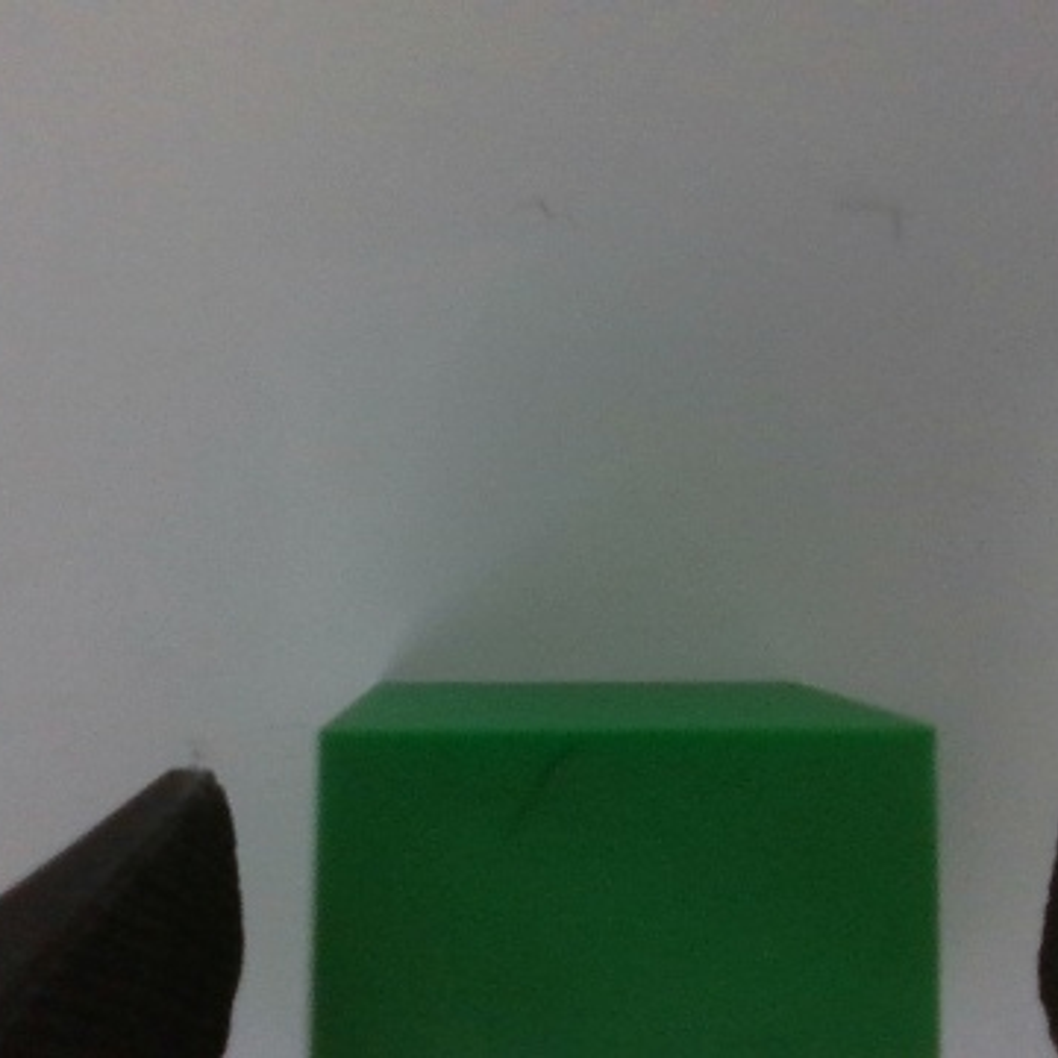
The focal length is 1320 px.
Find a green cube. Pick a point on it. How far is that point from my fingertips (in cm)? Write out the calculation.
Where the fingertips would meet: pixel (629, 894), depth: about 11.9 cm
Green cube: pixel (627, 865), depth: about 11.0 cm
Ahead = object depth - fingertip depth = 11.0 - 11.9 = -0.9 cm
Right of the fingertips: about -0.1 cm
Down from the fingertips: about -0.5 cm
Straight-line distance = sqrt(ahead^2 + right^2 + down^2) = sqrt((-0.9)^2 + (-0.1)^2 + (-0.5)^2) = 1.0 cm
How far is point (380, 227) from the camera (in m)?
0.155
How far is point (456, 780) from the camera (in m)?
0.110
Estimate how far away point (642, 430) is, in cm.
15.6
